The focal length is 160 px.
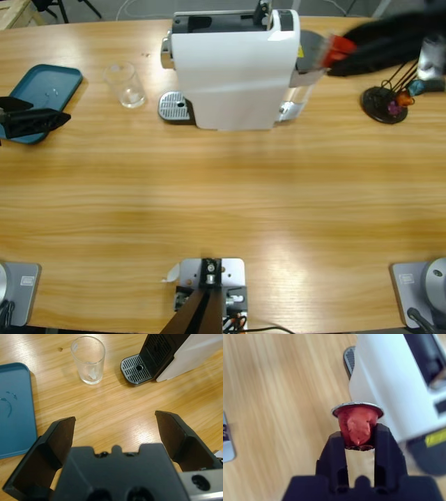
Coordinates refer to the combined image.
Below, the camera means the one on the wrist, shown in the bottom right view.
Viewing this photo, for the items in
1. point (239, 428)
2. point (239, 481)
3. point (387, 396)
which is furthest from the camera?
point (239, 428)

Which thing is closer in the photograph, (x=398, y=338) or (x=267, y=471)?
(x=398, y=338)

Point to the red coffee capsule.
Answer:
(356, 426)

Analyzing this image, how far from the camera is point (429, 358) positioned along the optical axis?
0.695 feet

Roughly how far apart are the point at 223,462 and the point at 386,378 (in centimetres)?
34.1

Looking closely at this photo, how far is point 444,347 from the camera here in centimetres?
51.0

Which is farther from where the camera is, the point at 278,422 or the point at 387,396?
the point at 278,422

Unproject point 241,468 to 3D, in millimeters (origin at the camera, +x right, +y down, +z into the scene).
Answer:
(-185, 104, 351)

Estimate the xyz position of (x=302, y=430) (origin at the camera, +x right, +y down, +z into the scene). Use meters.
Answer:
(-0.071, 0.030, 0.386)

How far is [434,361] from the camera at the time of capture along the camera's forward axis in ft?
0.694

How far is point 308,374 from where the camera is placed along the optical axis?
43.1 centimetres

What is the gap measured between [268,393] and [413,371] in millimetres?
316

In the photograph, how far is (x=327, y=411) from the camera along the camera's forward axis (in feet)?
1.330

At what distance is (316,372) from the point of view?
435 mm

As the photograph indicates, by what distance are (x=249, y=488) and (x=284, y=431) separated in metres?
0.132

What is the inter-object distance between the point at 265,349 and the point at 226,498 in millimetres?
337

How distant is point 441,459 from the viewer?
0.726ft

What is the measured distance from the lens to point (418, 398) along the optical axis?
0.665 ft
